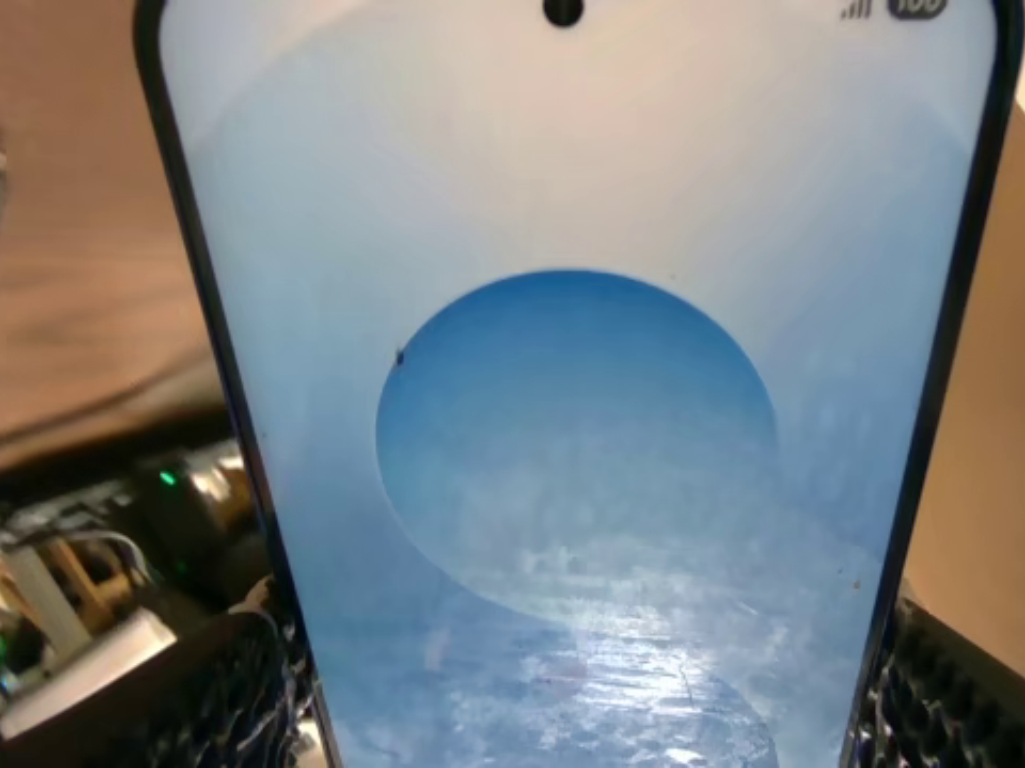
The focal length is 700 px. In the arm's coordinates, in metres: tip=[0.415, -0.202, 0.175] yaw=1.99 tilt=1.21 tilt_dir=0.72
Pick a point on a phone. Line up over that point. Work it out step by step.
Phone: pixel (584, 225)
Spot straight below the gripper: (586, 630)
Gap right in the image ≈ 0.030 m
Gap up in the image ≈ 0.026 m
Image right, in the arm's axes = (cos(yaw), sin(yaw)) = (cos(1.99), sin(1.99)) = (-0.407, 0.913)
Image up, in the arm's axes = (-sin(yaw), cos(yaw)) = (-0.913, -0.407)
Move = gap right × image right + gap up × image up = 0.030 × (-0.407, 0.913) + 0.026 × (-0.913, -0.407) = (-0.036, 0.017) m
Goal = tip + move = (0.415, -0.202) + (-0.036, 0.017) = (0.379, -0.185) m
Length of the move = √((-0.036)² + 0.017²) = 0.040 m
Lined up already (within 0.02 m)? 0.040 ≥ 0.02, so no
